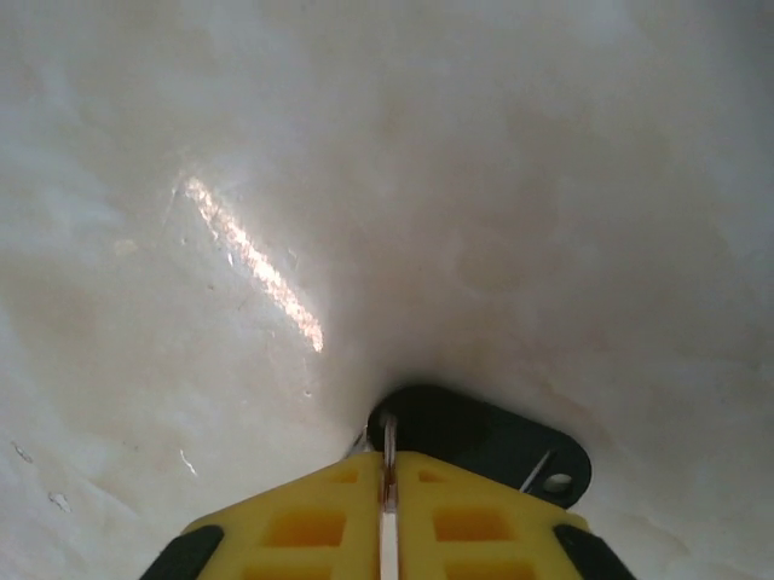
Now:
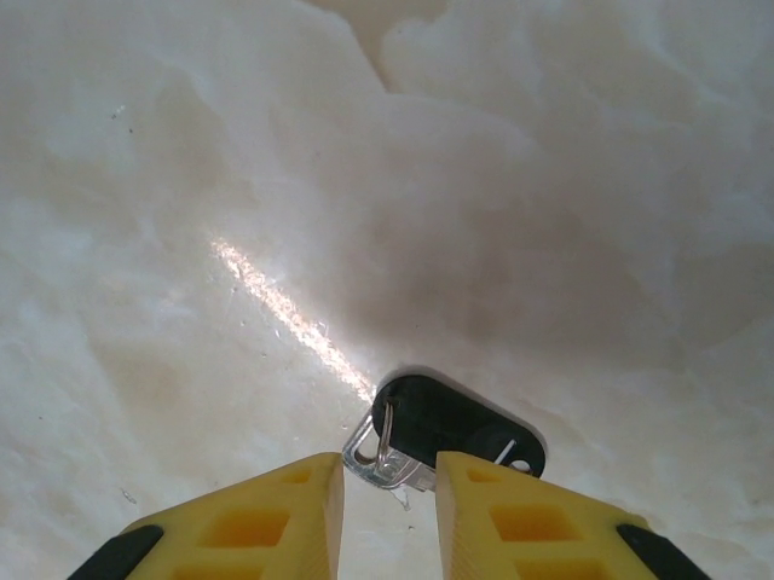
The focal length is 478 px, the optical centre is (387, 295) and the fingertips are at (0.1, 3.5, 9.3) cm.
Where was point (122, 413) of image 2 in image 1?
[18, 348]
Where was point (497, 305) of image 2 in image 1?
[531, 251]
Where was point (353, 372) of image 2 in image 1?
[329, 323]
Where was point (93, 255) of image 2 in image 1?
out of view
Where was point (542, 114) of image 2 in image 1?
out of view
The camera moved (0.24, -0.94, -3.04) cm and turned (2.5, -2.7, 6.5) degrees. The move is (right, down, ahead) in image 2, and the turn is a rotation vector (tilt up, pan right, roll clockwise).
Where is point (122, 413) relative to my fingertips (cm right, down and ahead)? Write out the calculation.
Same point in image 1: (18, 348)
Lens distortion: small
Without the rotation = (18, 348) rotated by (-2.5, 2.7, -6.5) degrees = (59, 406)
Shift in x = 59 - 122 = -63 px
Pixels from centre = 59 - 387 = -328 px
Depth = (focal length * move right - pixels from centre * move ahead) / shift = (478 * 0.24 - (-328) * (-3.04)) / (-63) = (114.72 - 997.12) / (-63) = -882.4 / (-63) = 14.0 cm
Right of the camera = (x - centre x) * depth / focal length = (122 - 387) * 14.0 / 478 = -7.8 cm
Down from the camera = (y - centre y) * depth / focal length = (413 - 295) * 14.0 / 478 = 3.5 cm
Offset = (right, down, depth) - fingertips = (-7.8, 3.5, 14.0) - (0.1, 3.5, 9.3) = (-7.9, 0.0, 4.7) cm
Between the fingers? no
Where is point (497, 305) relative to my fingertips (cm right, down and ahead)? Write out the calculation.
Same point in image 1: (531, 251)
Lens distortion: small
Without the rotation = (531, 251) rotated by (-2.5, 2.7, -6.5) degrees = (550, 254)
Shift in x = 550 - 497 = 53 px
Pixels from centre = 550 - 387 = 163 px
Depth = (focal length * move right - pixels from centre * move ahead) / shift = (478 * 0.24 - 163 * (-3.04)) / 53 = (114.72 - (-495.52)) / 53 = 610.24 / 53 = 11.5 cm
Right of the camera = (x - centre x) * depth / focal length = (497 - 387) * 11.5 / 478 = 2.6 cm
Down from the camera = (y - centre y) * depth / focal length = (305 - 295) * 11.5 / 478 = 0.2 cm
Offset = (right, down, depth) - fingertips = (2.6, 0.2, 11.5) - (0.1, 3.5, 9.3) = (2.5, -3.3, 2.2) cm
Between the fingers? no
